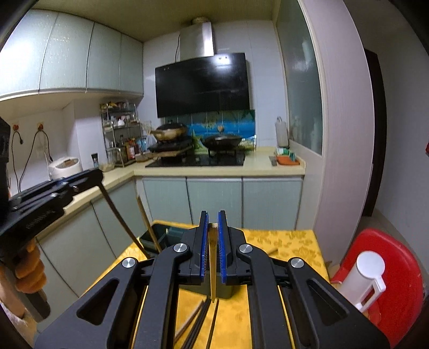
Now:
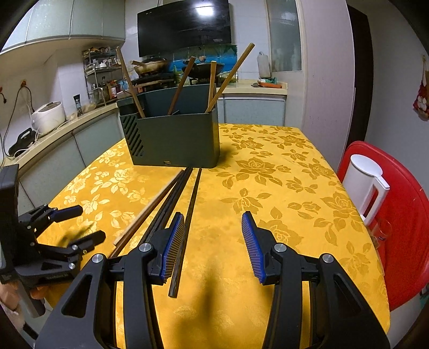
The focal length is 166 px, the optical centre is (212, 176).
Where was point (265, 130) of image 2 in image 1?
[280, 239]
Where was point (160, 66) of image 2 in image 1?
[178, 135]
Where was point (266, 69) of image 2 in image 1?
[284, 137]
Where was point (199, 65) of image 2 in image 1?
[217, 140]
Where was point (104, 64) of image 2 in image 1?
[123, 122]
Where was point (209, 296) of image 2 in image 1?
out of view
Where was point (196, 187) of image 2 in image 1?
[214, 320]
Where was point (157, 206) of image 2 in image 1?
[184, 336]
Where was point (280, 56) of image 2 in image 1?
[298, 125]
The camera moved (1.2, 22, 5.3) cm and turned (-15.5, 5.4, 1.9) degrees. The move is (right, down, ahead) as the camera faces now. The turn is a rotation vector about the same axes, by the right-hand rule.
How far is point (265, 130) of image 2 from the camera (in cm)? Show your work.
Same point in image 1: (280, 239)
Lens distortion: too large to triangulate
Depth ≈ 51.8 cm
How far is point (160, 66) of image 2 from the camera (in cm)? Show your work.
Same point in image 1: (178, 135)
Lens distortion: too large to triangulate
Depth ≈ 102.7 cm
